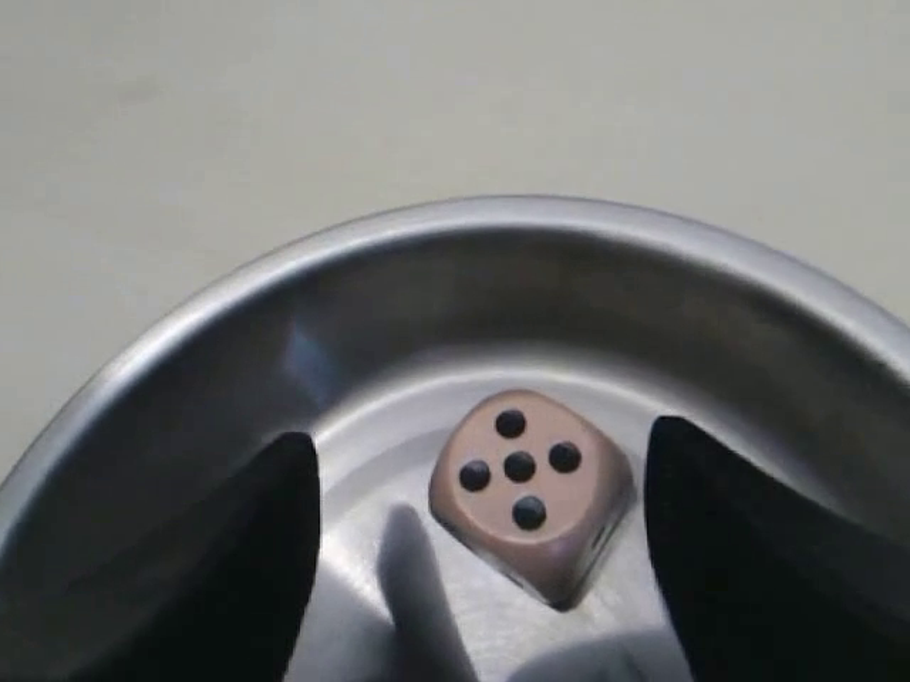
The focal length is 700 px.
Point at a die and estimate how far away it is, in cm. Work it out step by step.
Pixel: (532, 490)
Endpoints: (485, 559), (583, 419)
Size in the image = √((583 - 485)² + (559 - 419)²) = 171 px
True size ≈ 3.0 cm
Depth = focal length · true size / size in the image = 700 · 3.0 / 171 = 12.3 cm
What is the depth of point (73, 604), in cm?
6.7
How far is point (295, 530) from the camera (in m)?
0.105
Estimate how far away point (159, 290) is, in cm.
20.1
